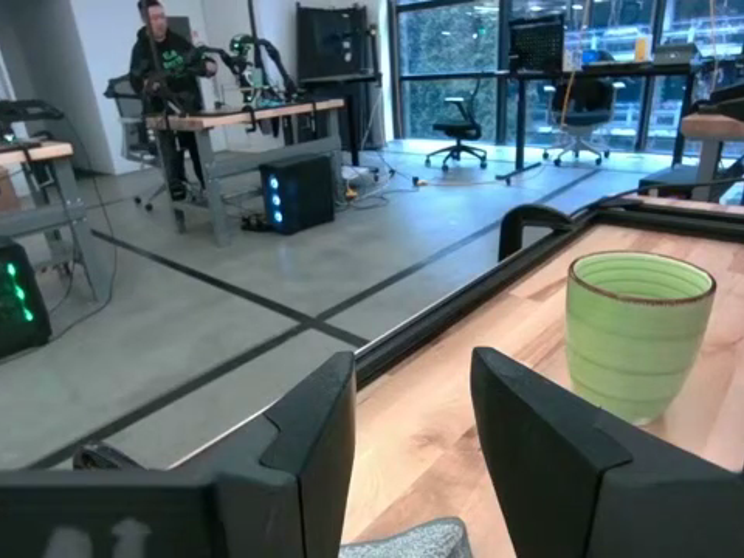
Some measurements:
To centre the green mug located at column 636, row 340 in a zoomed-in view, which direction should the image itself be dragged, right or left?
Left
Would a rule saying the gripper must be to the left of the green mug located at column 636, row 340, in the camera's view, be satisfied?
Yes
